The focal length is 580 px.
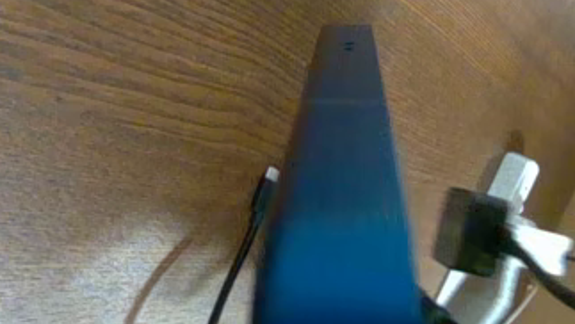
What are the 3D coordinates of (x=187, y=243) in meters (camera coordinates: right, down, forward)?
(-0.048, 0.040, 0.286)

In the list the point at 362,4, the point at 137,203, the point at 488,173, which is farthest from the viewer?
the point at 488,173

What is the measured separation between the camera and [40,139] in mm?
214

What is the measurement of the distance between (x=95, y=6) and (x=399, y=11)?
190mm

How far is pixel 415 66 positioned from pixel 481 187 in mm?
226

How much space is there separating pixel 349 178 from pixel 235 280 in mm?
255

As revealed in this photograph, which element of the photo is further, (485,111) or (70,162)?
(485,111)

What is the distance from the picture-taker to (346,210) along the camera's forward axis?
69 millimetres

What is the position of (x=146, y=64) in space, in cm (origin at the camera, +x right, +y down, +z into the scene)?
(-5.4, -3.7, 23.3)

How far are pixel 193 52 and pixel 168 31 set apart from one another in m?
0.02

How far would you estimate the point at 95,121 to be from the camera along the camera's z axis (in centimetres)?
22.7

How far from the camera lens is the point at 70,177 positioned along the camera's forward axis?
0.23m

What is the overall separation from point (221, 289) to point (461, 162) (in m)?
0.27

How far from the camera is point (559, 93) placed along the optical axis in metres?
0.63

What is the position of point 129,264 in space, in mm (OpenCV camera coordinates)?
(-70, 46, 264)

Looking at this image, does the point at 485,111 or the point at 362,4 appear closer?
the point at 362,4

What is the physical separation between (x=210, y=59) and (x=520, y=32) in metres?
0.33

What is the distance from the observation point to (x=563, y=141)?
0.71 meters

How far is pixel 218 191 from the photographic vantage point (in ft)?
0.94

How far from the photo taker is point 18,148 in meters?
0.21

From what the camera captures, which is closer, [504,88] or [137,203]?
[137,203]

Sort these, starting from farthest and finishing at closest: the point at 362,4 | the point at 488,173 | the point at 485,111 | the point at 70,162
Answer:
1. the point at 488,173
2. the point at 485,111
3. the point at 362,4
4. the point at 70,162

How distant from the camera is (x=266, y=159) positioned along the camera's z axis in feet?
1.00
